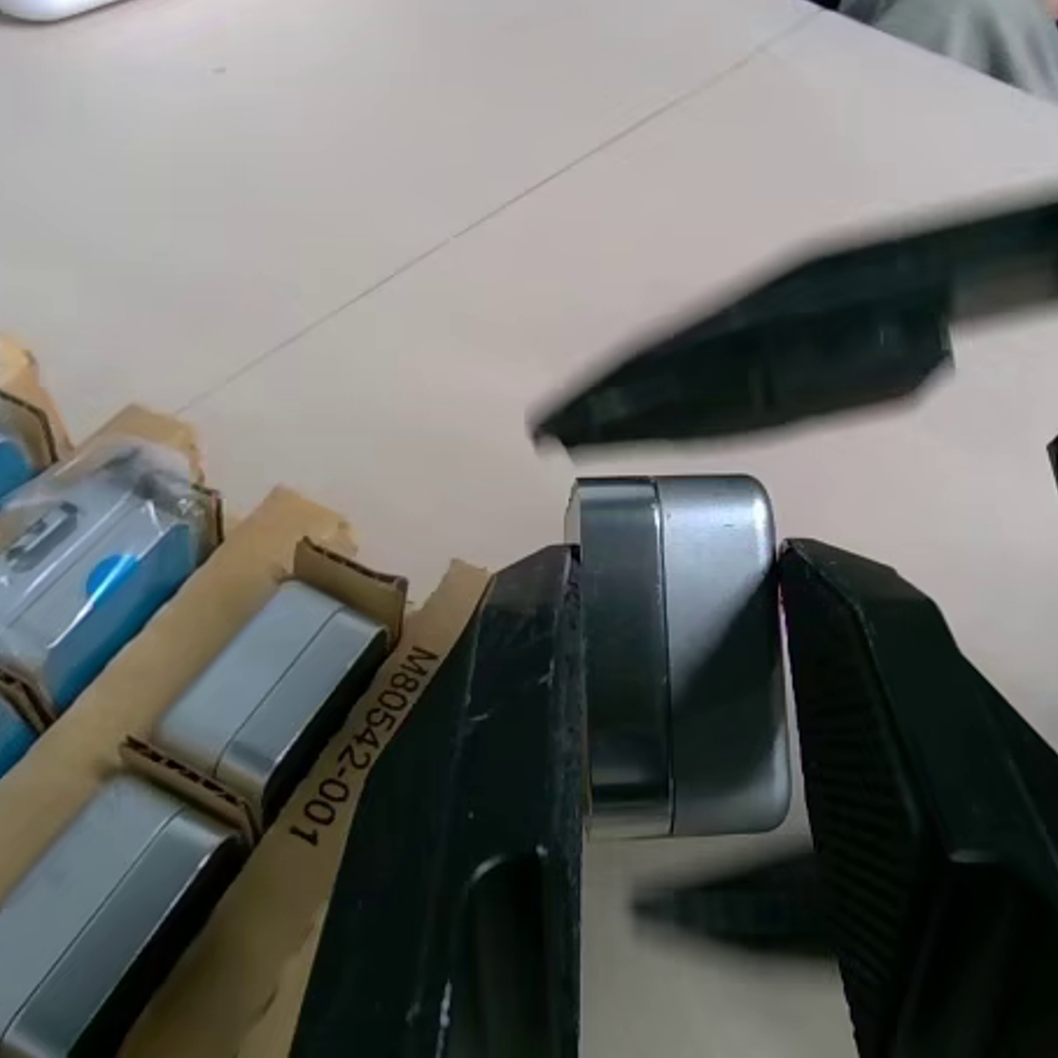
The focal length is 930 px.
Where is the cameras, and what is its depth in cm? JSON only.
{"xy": [669, 662], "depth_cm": 9.9}
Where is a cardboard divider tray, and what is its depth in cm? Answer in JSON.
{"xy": [355, 723], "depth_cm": 17.4}
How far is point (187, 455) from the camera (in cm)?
20.1
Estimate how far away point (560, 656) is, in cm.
7.4
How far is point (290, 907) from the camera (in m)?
0.15
